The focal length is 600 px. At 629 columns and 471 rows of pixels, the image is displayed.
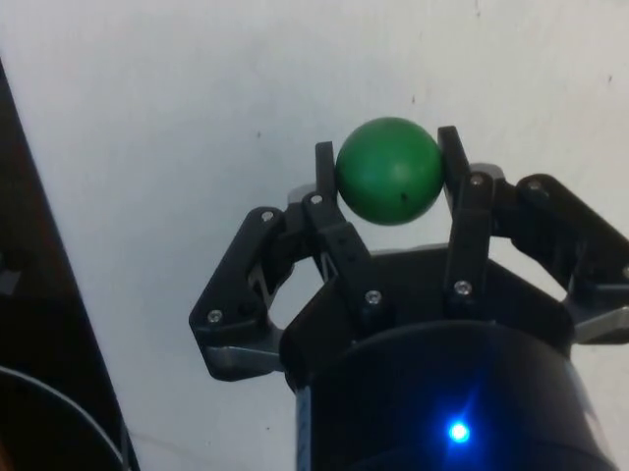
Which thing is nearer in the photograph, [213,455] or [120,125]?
[120,125]

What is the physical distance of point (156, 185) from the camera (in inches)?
18.60

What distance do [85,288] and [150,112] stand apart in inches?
7.51

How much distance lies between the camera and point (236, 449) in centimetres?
63.9

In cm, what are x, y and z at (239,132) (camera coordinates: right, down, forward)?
(-5.6, -8.3, 43.9)

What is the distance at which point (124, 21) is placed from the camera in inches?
15.91

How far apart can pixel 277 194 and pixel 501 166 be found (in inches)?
6.57

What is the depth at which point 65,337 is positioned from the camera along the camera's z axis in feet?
2.272

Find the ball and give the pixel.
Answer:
[388,172]

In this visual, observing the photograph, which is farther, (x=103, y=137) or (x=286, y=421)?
(x=286, y=421)

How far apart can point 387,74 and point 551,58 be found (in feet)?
0.340

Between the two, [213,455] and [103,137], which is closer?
[103,137]

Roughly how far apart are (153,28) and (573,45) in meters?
0.272

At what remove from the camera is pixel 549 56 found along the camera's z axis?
15.05 inches

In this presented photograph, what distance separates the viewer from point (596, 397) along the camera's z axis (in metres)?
0.534

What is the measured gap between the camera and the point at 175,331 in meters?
0.556

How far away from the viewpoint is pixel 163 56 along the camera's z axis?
0.414 meters

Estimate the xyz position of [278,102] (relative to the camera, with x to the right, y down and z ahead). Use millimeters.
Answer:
(-27, -101, 422)
